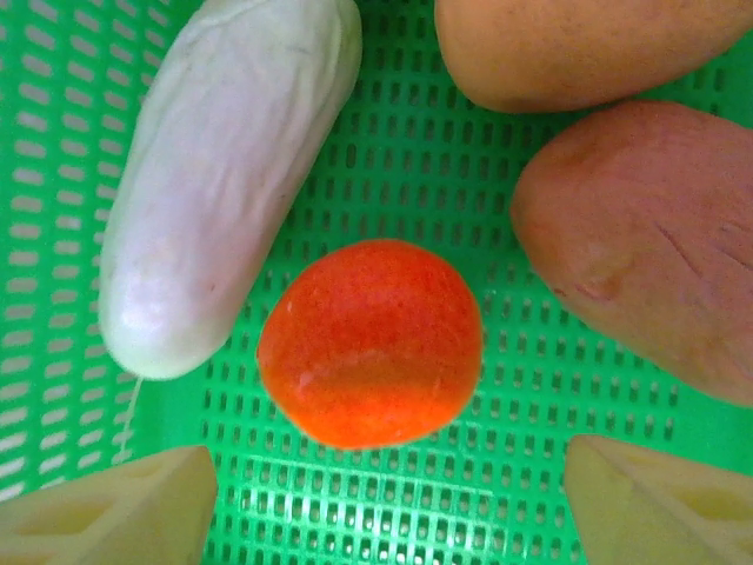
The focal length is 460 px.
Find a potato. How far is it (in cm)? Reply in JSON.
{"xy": [631, 208], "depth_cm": 10.7}
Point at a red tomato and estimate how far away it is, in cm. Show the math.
Position in the image: (370, 350)
Endpoints: (260, 368), (480, 321)
Apparent span = sqrt((480 - 260)^2 + (368 - 321)^2) = 225 px
Actual span: about 5.8 cm
Depth = focal length * actual span / apparent span = 460 * 5.8 / 225 = 11.9 cm
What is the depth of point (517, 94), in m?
0.122
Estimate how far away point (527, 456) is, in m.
0.161
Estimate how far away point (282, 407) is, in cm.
12.0
